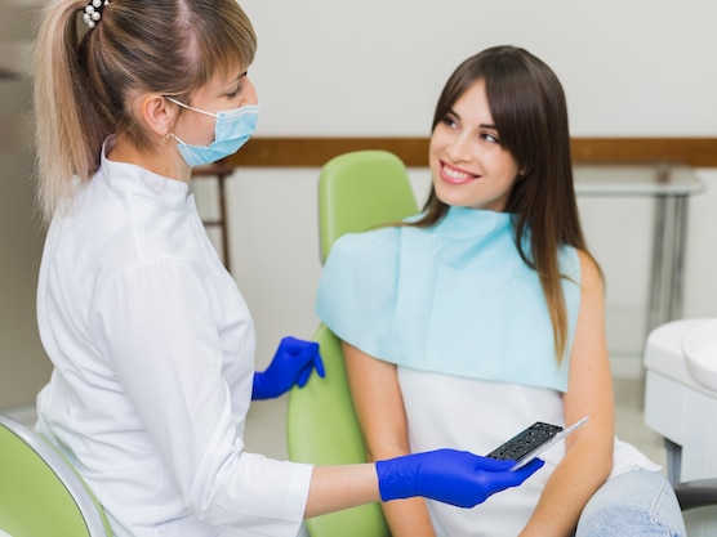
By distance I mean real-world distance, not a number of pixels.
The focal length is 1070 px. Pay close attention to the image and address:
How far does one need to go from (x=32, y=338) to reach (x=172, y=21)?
2325 mm

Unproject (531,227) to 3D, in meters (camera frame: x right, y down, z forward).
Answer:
(0.31, -0.07, 1.92)

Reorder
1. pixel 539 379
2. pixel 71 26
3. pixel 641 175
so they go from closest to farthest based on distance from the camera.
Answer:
pixel 71 26, pixel 539 379, pixel 641 175

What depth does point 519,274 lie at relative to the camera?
1.91 metres

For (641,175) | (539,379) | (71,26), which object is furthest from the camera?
(641,175)

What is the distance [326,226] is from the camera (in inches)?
77.3

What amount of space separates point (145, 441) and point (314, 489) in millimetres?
249

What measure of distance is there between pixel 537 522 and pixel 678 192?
1595mm

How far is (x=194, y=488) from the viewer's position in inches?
51.1

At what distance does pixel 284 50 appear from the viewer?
11.1 feet

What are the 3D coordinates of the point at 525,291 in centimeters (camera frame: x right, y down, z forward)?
(29, 4, 189)

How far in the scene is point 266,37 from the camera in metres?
3.36

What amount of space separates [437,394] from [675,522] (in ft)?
1.44

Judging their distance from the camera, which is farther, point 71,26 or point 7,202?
point 7,202

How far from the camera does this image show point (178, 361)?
4.14 feet

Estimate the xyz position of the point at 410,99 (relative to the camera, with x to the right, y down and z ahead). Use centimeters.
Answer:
(17, -54, 341)

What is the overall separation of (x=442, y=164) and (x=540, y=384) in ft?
1.37

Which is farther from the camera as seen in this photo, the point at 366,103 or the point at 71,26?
the point at 366,103

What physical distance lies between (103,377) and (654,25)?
2493mm

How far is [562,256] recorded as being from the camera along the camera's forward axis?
1.90m

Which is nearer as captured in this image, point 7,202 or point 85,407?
point 85,407

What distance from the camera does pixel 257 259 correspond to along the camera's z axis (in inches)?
141

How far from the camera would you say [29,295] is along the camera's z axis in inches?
133
